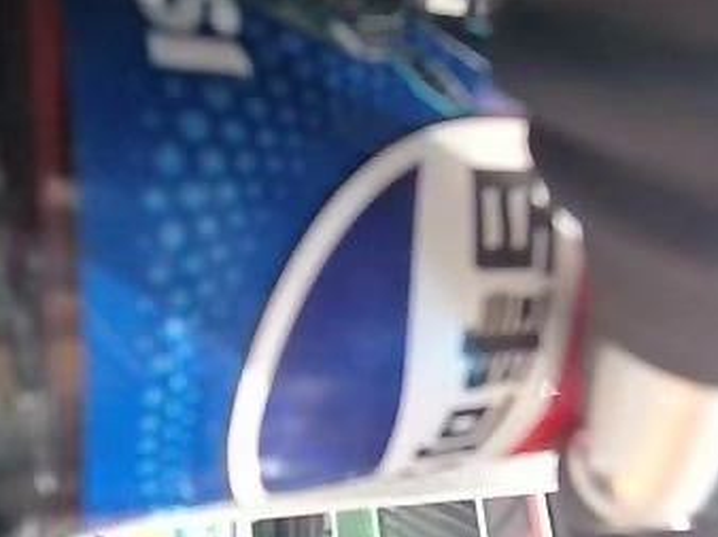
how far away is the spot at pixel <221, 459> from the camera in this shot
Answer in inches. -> About 2.9 in.
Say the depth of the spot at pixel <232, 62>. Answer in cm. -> About 7.4 cm.
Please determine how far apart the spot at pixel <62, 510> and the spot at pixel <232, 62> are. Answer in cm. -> About 5.2 cm.
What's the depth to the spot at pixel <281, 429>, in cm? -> About 7.6 cm.
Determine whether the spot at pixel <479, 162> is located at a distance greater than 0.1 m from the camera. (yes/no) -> No.
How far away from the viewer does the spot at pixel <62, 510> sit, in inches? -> About 2.7 in.
